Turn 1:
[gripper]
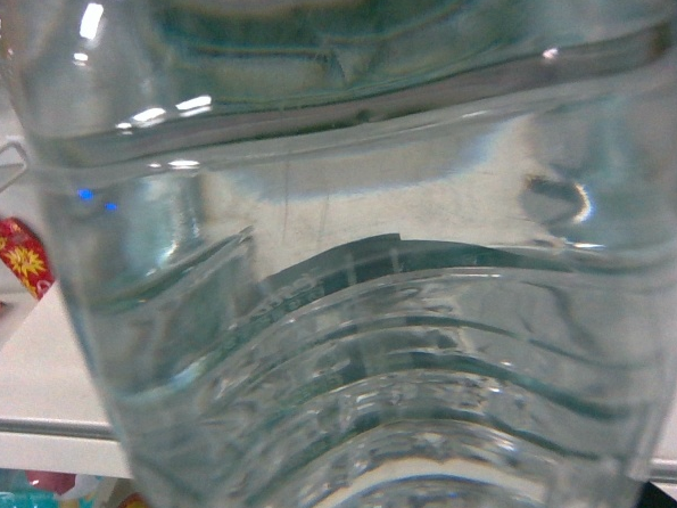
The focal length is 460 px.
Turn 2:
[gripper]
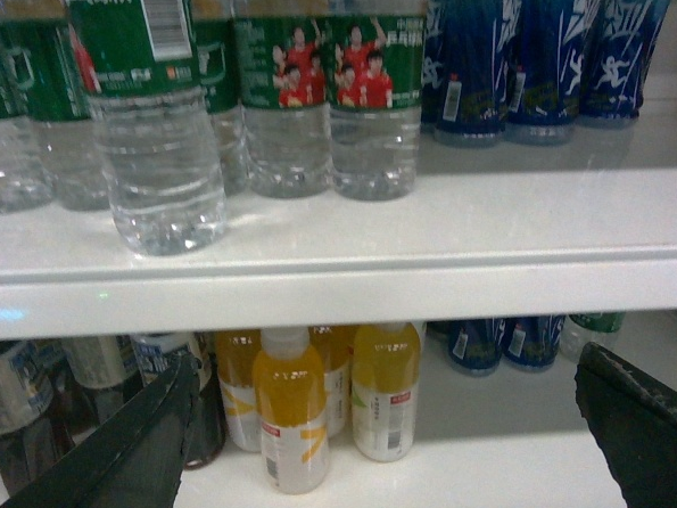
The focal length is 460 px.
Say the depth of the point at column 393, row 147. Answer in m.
I'd say 0.302 meters.

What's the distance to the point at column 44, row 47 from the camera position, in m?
Around 0.258 meters.

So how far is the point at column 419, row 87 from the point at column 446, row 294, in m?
My estimate is 0.136 meters.

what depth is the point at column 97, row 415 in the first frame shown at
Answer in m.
0.293 meters or so.

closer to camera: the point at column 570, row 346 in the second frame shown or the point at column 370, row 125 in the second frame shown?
The closer one is the point at column 370, row 125 in the second frame shown.

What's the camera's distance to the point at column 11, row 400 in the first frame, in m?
Maybe 0.320 meters.

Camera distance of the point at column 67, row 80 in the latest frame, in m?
Depth: 0.268 meters.

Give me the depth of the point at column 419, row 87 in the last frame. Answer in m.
Approximately 0.291 meters.

